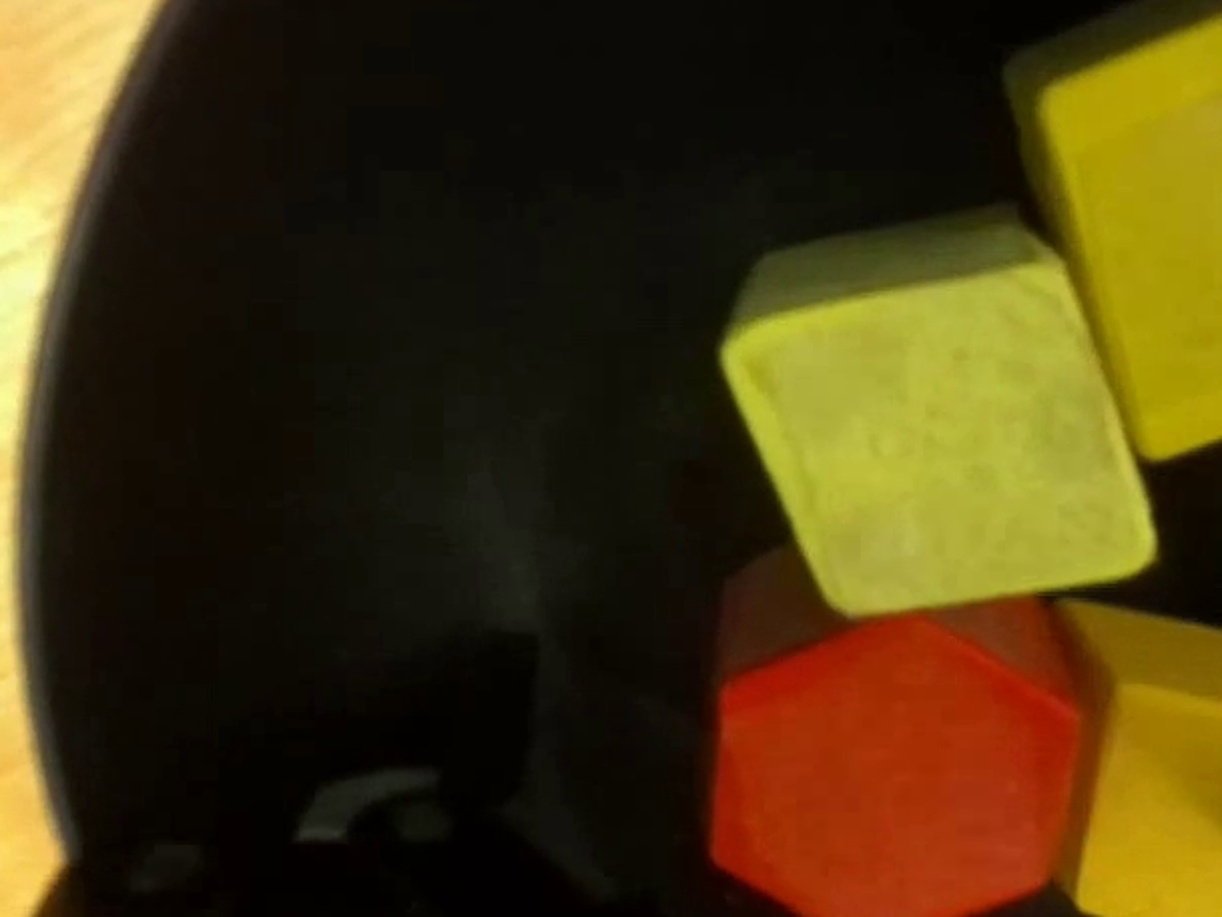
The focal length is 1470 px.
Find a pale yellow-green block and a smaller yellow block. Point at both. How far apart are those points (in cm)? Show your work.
Pale yellow-green block: at (948, 434), depth ≈ 12.3 cm
Smaller yellow block: at (1200, 823), depth ≈ 13.0 cm
Difference in the image plane ≈ 4.1 cm
Depth difference = 13.0 - 12.3 = 0.7 cm
Straight-line distance = √(difference in the image plane² + depth difference²) = √(4.1² + 0.7²) = 4.2 cm
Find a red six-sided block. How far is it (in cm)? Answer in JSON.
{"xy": [895, 789], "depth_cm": 13.3}
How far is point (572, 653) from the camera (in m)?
0.162
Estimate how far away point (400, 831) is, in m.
0.115
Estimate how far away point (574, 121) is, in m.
0.133
